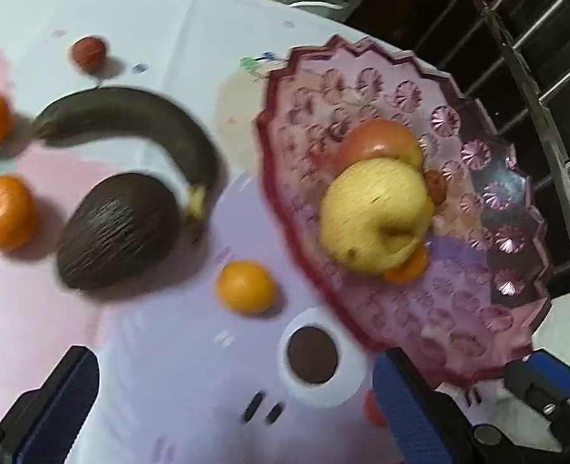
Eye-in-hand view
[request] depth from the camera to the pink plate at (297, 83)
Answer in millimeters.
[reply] ~257 mm
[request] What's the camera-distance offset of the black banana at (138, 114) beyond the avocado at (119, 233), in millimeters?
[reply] ~58 mm
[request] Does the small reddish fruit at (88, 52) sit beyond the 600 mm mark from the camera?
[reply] nope
